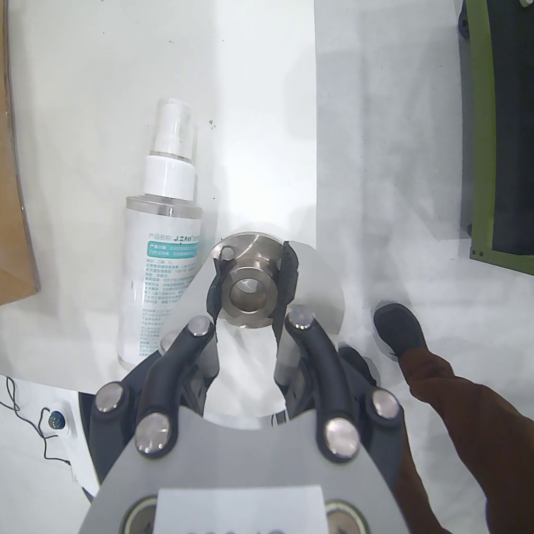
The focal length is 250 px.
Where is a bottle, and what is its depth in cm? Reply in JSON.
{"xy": [162, 221], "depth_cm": 11.8}
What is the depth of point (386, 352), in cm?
77.2
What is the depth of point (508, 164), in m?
0.498
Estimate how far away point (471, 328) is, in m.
0.708
